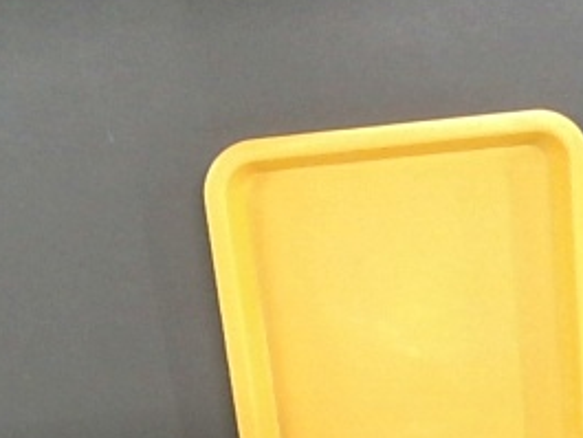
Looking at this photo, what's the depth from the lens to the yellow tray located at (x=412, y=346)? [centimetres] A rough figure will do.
63 cm
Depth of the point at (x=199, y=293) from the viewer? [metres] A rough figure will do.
0.63 m
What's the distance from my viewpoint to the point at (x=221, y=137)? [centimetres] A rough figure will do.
62 cm
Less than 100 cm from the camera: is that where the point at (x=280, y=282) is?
yep
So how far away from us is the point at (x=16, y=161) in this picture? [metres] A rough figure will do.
0.64 m
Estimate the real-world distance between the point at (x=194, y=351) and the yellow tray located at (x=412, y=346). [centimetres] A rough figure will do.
16 cm
